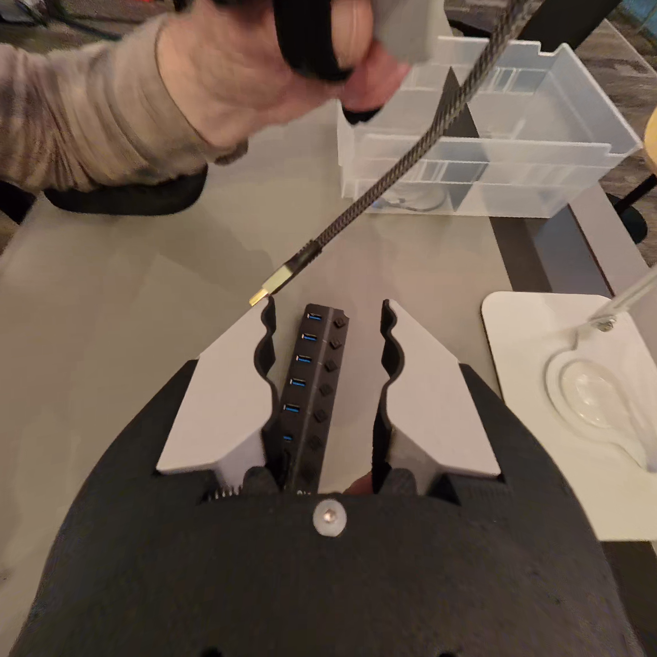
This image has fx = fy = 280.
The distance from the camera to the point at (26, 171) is 286mm.
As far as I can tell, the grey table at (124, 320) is 280mm from the camera.
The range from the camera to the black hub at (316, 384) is 242mm.
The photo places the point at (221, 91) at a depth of 157mm.
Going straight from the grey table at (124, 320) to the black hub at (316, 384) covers 208mm.
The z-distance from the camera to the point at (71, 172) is 302mm.
